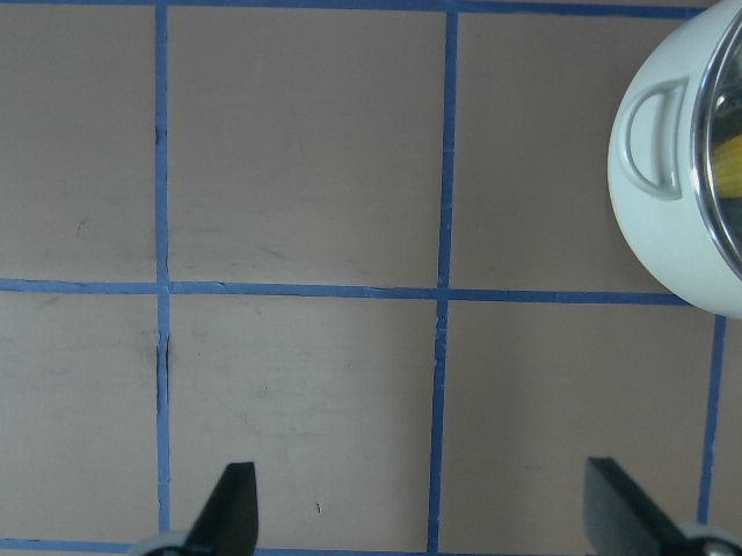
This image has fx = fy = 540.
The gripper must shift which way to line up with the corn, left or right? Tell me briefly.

Should be right.

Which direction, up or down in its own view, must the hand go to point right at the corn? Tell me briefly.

Up, in its own frame.

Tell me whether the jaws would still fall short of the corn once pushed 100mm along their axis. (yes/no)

Yes.

